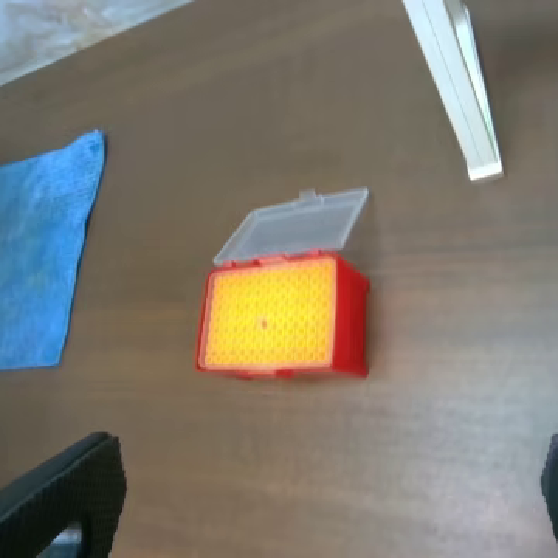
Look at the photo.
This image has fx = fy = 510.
Looking at this photo, what's the depth of the box at [281, 316]? A rough figure will do. Somewhere near 37cm.
I need to center on the box at [281, 316]. Shift left or right? For the box at [281, 316], it's left.
